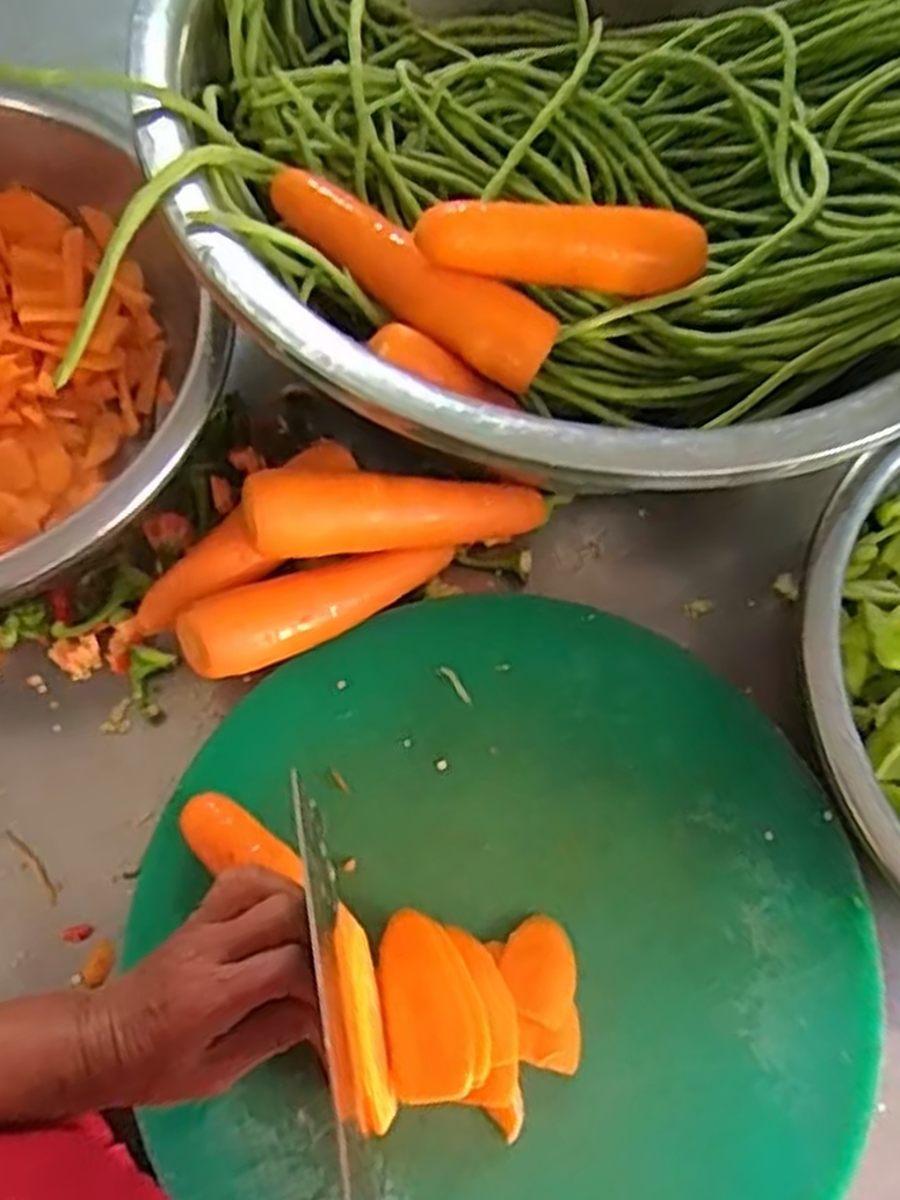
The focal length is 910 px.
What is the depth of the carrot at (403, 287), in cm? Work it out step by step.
Edge pixels: (271, 181), (542, 361)
True size ≈ 19.1 cm
Size in the image = √((542 − 271)² + (361 − 181)²) = 325 px
Distance = focal length × true size / size in the image = 910 × 19.1 / 325 = 53.5 cm
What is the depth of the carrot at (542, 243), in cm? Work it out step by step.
Edge pixels: (415, 243), (708, 254)
True size ≈ 16.7 cm
Size in the image = √((708 − 415)² + (254 − 243)²) = 293 px
Distance = focal length × true size / size in the image = 910 × 16.7 / 293 = 51.9 cm
